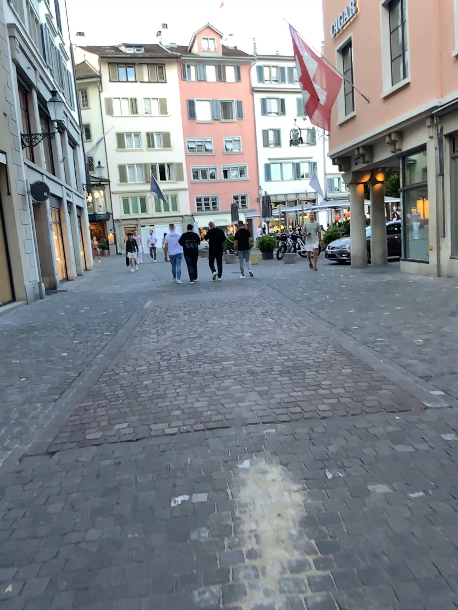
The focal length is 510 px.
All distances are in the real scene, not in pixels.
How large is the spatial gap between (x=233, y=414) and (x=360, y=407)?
875mm

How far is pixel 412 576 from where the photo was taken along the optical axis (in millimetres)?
1783

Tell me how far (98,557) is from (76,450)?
48.5 inches

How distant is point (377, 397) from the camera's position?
3.67 meters

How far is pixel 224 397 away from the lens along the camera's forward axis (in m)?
3.96

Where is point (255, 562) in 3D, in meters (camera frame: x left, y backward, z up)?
(-0.10, -1.92, -1.00)

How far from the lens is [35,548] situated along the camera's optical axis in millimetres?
2189

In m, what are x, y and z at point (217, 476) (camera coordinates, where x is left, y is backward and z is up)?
(0.06, -2.64, -0.93)

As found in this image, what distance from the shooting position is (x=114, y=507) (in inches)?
96.6

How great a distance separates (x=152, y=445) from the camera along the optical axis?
10.3 ft

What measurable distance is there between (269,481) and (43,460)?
1479mm

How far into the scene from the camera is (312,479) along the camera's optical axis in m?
2.53

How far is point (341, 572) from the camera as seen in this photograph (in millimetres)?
1831

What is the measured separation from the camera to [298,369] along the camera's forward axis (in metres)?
4.60

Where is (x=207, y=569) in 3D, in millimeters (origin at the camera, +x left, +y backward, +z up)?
(77, -1906, -1018)

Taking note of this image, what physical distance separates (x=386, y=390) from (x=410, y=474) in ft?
4.46
